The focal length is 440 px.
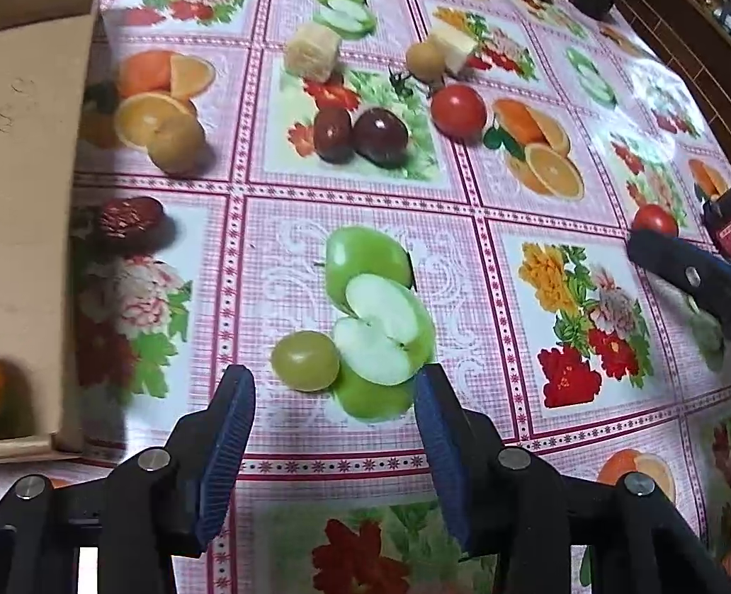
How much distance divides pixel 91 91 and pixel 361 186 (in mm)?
166

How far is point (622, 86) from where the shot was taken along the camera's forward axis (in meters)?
0.359

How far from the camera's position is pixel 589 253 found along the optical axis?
9.40 inches

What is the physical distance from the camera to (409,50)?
25.3 centimetres

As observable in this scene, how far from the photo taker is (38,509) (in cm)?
5.7

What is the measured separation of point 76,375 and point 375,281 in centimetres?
12.9

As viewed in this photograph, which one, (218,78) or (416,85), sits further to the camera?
(416,85)

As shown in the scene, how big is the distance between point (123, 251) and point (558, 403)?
20.6 cm

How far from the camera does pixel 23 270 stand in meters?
0.141

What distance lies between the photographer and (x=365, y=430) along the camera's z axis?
162 mm

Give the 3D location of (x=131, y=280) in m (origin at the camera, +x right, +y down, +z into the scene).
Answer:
(-0.095, -0.006, 0.160)

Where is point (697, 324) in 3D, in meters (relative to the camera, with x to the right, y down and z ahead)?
(0.233, 0.024, 0.241)

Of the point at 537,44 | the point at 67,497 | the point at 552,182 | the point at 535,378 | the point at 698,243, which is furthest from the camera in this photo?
the point at 537,44

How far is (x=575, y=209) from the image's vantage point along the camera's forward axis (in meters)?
0.252

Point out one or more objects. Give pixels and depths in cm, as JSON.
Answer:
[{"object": "red date", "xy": [129, 218], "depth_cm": 15.4}, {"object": "kiwi", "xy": [176, 149], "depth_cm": 17.2}, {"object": "tomato", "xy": [458, 112], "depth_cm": 22.8}, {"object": "green grape", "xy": [306, 360], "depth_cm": 15.1}]

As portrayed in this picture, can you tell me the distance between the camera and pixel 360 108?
237 mm

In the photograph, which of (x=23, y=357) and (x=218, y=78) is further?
(x=218, y=78)

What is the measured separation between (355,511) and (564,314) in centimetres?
14.2
